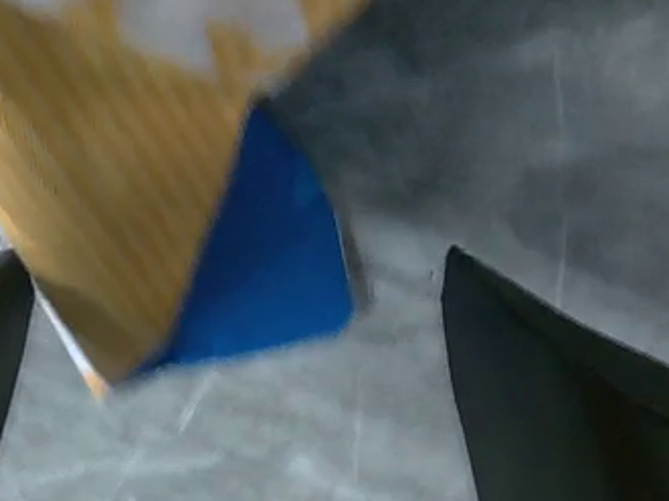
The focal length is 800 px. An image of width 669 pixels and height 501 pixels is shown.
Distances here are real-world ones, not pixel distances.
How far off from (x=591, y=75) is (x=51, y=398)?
19.8 centimetres

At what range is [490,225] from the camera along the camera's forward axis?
0.17m

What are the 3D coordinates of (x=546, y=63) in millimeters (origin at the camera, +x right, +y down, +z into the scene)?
(39, -35, 148)

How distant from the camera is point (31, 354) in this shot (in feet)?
0.83

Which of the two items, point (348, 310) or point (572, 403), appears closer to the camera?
point (572, 403)

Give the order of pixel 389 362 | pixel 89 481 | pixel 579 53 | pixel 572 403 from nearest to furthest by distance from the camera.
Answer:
pixel 572 403 < pixel 579 53 < pixel 389 362 < pixel 89 481

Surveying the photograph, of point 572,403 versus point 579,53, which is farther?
point 579,53

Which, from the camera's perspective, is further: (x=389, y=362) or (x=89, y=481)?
(x=89, y=481)

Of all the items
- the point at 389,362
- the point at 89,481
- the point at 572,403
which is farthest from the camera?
the point at 89,481

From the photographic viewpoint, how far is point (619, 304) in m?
0.17

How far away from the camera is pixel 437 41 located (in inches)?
6.05

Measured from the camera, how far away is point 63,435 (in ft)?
0.88

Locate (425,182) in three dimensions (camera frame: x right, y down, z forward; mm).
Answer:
(19, -15, 169)

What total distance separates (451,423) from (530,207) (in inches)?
2.44

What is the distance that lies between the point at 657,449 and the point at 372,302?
11.8 centimetres

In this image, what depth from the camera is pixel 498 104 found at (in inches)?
6.11

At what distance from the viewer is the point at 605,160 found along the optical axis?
153 millimetres

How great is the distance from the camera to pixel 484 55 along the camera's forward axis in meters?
0.15

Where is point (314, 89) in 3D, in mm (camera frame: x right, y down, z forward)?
(-4, -35, 169)

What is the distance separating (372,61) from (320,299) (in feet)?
0.17

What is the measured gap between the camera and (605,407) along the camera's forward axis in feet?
0.28

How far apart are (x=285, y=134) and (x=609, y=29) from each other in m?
0.07

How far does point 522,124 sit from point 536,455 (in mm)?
72
